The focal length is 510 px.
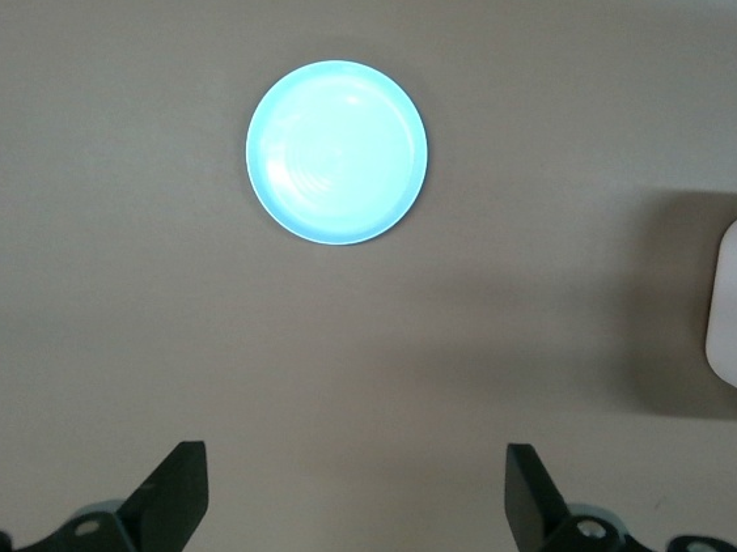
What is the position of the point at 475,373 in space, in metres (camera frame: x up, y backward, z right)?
(-0.109, -0.563, 0.120)

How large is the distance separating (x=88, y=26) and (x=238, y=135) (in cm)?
18.6

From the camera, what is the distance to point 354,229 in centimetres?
54.1

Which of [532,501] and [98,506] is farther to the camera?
[98,506]

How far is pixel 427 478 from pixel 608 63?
497 mm

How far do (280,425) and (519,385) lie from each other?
0.891 feet

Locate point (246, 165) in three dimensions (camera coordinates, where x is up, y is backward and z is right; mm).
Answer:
(117, -542, -128)

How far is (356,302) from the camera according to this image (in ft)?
1.823

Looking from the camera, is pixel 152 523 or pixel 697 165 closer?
pixel 152 523

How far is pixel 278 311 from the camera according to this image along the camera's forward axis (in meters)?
0.557

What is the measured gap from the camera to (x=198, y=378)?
0.565 meters

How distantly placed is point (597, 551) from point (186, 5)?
1.935 ft

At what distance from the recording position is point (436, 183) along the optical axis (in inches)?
21.36

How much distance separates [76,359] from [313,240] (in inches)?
11.58

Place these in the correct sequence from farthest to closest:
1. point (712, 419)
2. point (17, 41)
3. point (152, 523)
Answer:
1. point (712, 419)
2. point (17, 41)
3. point (152, 523)

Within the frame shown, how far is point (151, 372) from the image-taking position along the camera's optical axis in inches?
22.22

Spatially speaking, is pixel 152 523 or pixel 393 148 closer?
pixel 152 523

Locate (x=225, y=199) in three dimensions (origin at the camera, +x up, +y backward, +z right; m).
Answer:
(0.081, -0.545, -0.151)

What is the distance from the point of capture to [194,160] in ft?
1.776

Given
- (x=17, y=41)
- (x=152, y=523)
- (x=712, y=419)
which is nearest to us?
(x=152, y=523)

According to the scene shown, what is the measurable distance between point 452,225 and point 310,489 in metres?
0.338

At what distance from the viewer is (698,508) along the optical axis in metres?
0.578

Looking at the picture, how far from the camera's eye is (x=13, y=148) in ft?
1.775
